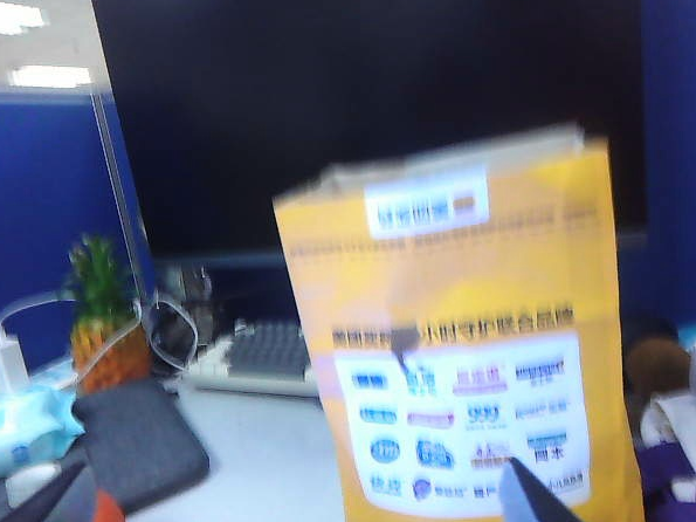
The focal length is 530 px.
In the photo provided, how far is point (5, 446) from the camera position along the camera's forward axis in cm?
54.6

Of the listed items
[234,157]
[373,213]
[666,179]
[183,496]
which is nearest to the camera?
[373,213]

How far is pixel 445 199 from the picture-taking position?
0.230m

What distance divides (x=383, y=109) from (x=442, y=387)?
15.27 inches

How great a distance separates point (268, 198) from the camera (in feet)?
2.179

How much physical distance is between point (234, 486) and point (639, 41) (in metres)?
0.552

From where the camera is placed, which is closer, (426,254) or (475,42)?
(426,254)

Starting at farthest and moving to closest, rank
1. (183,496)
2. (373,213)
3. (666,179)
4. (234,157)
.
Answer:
(234,157), (666,179), (183,496), (373,213)

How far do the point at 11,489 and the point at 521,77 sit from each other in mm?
617

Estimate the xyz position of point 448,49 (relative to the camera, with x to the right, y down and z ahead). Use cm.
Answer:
(10.0, -20.9, 52.9)

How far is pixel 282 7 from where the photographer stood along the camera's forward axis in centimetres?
58.5

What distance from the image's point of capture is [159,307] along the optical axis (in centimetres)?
80.4

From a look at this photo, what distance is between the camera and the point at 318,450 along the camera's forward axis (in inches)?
22.11

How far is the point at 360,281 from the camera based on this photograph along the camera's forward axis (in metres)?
0.252

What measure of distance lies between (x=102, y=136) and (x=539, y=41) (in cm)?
72.9

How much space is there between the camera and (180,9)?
637 millimetres

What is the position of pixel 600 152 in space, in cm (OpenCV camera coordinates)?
(10.4, -4.5, 22.0)

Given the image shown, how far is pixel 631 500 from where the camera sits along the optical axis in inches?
10.86

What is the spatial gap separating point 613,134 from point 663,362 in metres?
0.209

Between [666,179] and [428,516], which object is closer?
[428,516]

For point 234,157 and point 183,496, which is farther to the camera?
point 234,157

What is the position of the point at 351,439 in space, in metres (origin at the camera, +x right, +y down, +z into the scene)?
(0.002, 0.096, 0.287)

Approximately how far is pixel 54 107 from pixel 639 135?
82.8 centimetres
